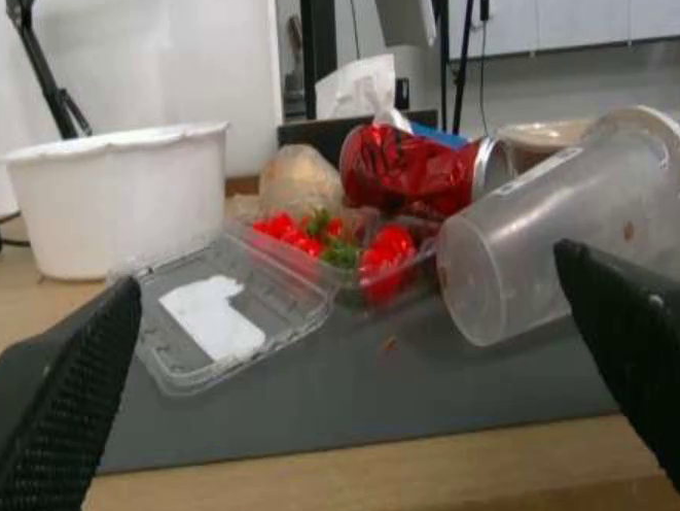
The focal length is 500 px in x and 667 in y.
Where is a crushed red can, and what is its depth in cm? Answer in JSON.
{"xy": [393, 171], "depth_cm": 39.0}
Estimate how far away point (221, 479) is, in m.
0.202
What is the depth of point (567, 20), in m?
2.541
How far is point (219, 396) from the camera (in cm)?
25.5
